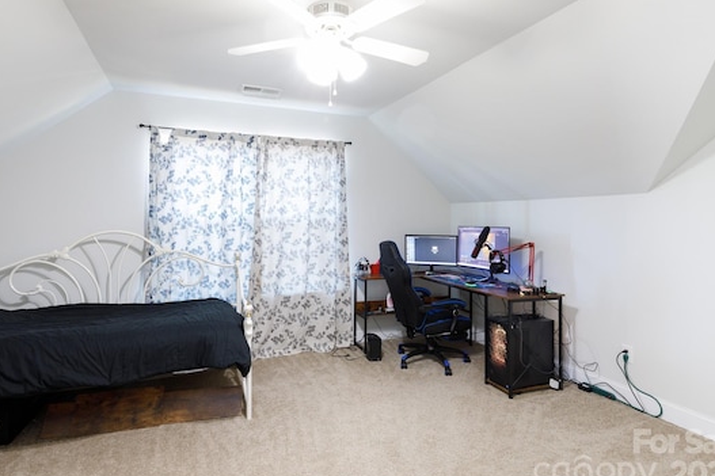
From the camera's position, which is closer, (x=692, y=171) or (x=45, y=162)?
(x=692, y=171)

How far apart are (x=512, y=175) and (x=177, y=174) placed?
2976 millimetres

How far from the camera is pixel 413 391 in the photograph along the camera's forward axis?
3.28m

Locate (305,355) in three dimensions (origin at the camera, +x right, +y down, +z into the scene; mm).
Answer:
(-499, 1118, 4053)

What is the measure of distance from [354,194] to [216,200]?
4.67 feet

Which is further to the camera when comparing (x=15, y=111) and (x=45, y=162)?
(x=45, y=162)

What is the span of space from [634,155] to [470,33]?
1.31 metres

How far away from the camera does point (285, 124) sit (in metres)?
4.11

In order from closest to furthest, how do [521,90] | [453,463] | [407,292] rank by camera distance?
[453,463] < [521,90] < [407,292]

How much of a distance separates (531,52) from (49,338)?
3291 mm

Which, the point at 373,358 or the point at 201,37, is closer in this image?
the point at 201,37

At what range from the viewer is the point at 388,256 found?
146 inches

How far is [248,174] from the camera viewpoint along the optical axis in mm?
3928

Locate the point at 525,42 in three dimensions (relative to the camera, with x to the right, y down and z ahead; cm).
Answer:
(100, -117, 252)

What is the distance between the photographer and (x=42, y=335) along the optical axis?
7.77 feet

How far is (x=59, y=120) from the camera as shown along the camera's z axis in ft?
10.8

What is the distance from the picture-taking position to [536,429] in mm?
2726

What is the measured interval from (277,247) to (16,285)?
6.91ft

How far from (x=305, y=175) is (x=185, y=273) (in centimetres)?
145

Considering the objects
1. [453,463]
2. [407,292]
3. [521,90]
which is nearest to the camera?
[453,463]

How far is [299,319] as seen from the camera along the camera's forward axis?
416 centimetres

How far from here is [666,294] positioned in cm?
286

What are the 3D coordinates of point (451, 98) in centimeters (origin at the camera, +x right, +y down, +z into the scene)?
(74, -112, 335)
